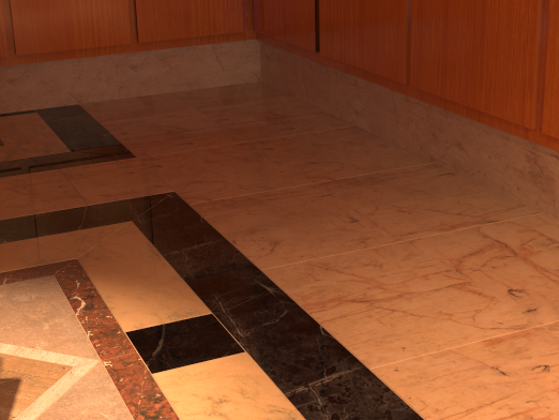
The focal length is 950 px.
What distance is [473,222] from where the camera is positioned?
3154 millimetres

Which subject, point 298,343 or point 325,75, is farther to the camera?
point 325,75

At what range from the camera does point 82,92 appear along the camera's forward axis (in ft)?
16.1

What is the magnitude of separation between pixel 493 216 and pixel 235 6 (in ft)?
7.77

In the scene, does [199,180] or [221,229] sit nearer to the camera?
[221,229]

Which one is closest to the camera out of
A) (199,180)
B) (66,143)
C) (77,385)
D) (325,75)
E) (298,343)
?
(77,385)

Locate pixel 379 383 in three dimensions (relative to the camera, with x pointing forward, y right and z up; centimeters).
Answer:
(220, 23, -40)

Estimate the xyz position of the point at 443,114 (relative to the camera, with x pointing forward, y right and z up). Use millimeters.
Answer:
(3673, 635, 371)

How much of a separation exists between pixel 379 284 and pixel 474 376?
55cm

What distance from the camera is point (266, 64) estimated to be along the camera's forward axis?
520cm

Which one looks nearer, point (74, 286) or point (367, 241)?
point (74, 286)

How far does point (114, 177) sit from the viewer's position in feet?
12.2

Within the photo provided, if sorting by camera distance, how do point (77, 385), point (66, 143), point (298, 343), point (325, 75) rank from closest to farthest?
point (77, 385), point (298, 343), point (66, 143), point (325, 75)

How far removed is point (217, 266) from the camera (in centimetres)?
287

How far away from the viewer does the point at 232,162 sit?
12.7ft

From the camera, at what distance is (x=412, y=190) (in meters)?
3.48

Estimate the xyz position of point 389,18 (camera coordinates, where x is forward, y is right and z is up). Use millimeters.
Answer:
(3826, 443, 772)

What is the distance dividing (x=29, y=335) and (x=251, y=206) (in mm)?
1102

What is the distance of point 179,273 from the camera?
111 inches

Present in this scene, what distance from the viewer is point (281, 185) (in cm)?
356

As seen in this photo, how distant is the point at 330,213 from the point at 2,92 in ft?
7.33

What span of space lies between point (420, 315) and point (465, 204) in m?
0.90

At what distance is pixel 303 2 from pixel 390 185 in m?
1.37
